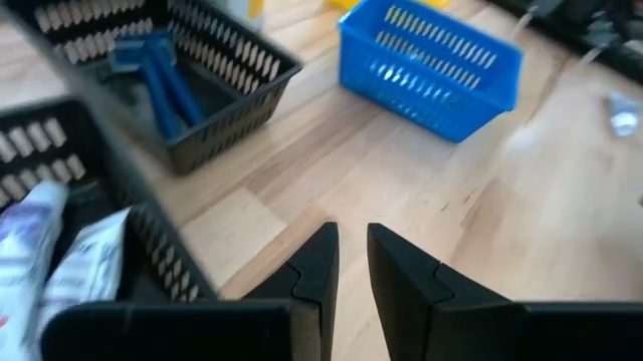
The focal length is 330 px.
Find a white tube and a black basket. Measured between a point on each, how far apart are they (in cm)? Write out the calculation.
White tube: pixel (83, 282), depth ≈ 13.3 cm
Black basket: pixel (237, 70), depth ≈ 25.0 cm
Gap in the image plane ≈ 13.2 cm
Depth gap = 25.0 - 13.3 = 11.7 cm
Total distance = √(gap in the image plane² + depth gap²) = √(13.2² + 11.7²) = 17.6 cm
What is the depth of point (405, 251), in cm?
8.2
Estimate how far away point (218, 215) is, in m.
0.201
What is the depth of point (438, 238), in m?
0.229
